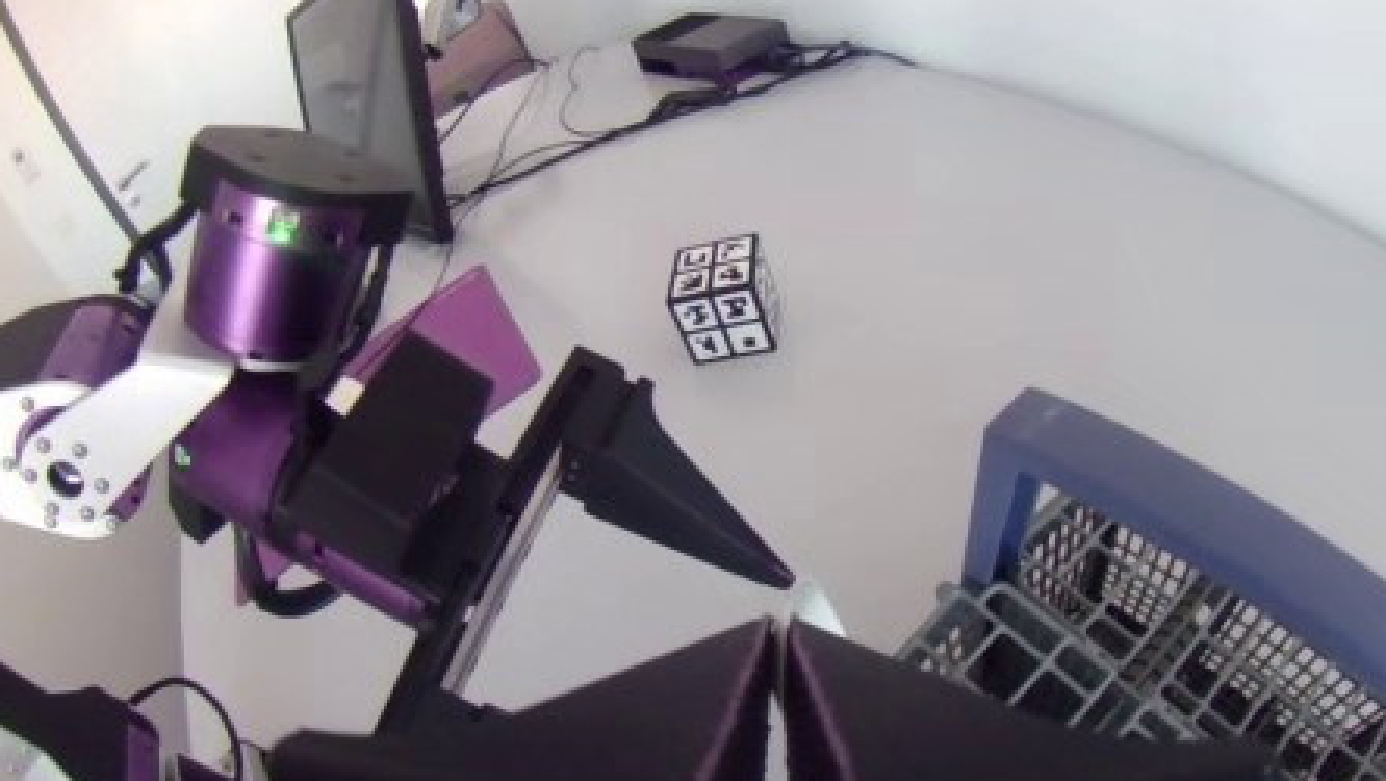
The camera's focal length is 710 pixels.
The physical width of the small patterned marker cube comes out to 6.8cm.
The camera depth at the small patterned marker cube is 44.9cm.
